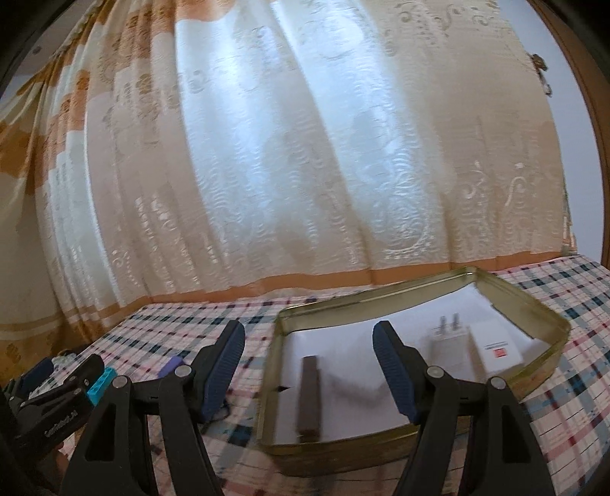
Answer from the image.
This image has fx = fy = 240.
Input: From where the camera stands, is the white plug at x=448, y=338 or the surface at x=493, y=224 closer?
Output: Should be the white plug at x=448, y=338.
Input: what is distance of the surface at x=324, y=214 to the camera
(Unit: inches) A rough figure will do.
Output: Its depth is about 15 inches.
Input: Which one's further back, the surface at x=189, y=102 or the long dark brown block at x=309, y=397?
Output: It's the surface at x=189, y=102.
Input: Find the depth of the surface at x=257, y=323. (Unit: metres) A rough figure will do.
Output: It's 0.38 metres away.
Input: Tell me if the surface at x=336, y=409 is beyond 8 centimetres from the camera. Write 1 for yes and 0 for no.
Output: 1
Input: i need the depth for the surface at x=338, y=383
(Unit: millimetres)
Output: 208 millimetres from the camera.
